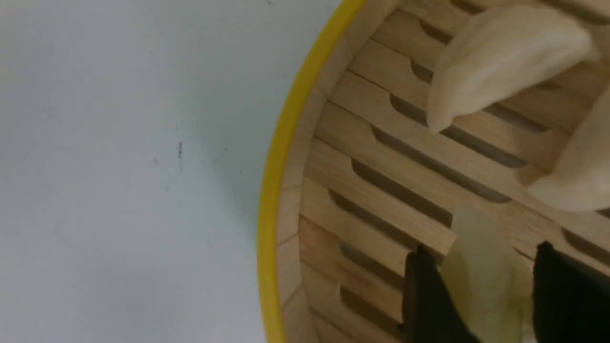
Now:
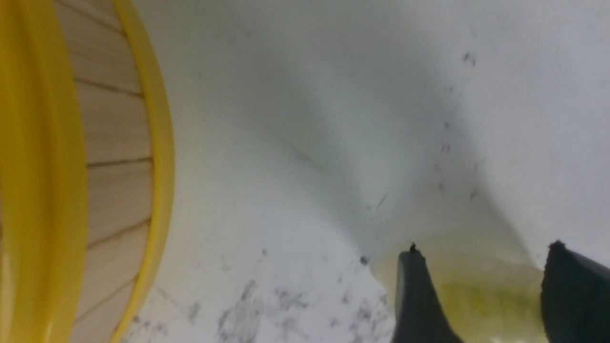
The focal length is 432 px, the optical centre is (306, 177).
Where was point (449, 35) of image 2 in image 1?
out of view
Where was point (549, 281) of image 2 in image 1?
on the gripper
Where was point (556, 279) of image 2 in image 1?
on the gripper
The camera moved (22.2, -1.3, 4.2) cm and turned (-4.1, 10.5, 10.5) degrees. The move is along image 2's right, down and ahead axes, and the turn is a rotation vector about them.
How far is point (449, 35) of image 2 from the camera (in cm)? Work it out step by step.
Match in image 1: out of view, so can't triangulate
Estimated depth ≈ 11.9 cm
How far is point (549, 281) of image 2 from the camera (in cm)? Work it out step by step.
Match in image 1: it moves with the camera, so can't triangulate
Estimated depth ≈ 11.7 cm
